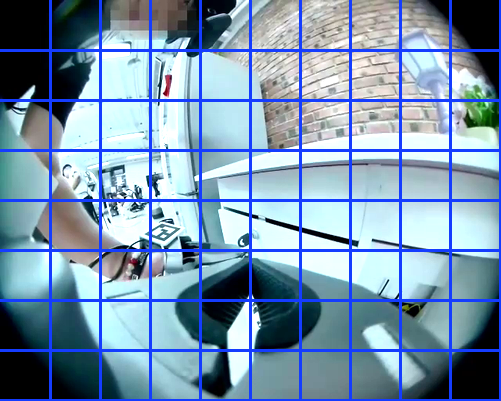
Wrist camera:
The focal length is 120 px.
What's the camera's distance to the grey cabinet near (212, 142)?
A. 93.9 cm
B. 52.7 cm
B
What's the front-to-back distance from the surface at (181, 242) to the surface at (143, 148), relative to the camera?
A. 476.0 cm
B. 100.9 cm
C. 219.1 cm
A
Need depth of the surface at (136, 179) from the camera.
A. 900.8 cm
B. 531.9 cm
B
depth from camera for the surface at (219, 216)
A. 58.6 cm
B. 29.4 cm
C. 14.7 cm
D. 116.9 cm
A
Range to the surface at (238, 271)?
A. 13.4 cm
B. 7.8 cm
B
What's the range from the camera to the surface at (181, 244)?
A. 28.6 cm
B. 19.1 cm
B
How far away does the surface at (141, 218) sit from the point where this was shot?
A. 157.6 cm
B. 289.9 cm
B
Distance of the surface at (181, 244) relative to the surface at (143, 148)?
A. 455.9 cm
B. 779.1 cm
B
